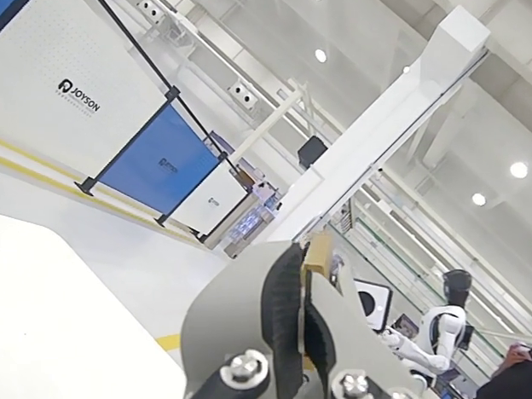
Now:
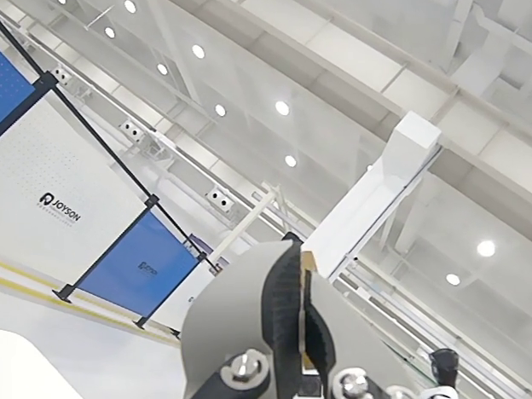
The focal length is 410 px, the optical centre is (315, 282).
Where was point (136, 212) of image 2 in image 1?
[157, 105]
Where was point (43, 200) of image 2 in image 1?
[61, 87]
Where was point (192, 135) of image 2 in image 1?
[215, 18]
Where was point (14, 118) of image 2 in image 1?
out of view
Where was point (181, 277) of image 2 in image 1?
[201, 177]
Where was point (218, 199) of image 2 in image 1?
[241, 94]
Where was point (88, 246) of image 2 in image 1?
[108, 139]
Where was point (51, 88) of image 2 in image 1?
out of view
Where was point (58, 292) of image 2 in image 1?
[80, 185]
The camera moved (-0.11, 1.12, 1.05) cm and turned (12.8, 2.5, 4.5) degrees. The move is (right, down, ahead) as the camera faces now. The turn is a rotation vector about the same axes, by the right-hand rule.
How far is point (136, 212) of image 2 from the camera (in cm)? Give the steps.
In image 1: (157, 105)
Lens distortion: small
Corrected for the turn = (157, 105) rotated by (-12.8, -2.5, -4.5) degrees = (138, 216)
Disparity in y = 216 - 212 = 4 px, too small to triangulate
Depth ≈ 341.3 cm
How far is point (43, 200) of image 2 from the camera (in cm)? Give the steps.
In image 1: (61, 87)
Lens distortion: too large to triangulate
Depth ≈ 260.6 cm
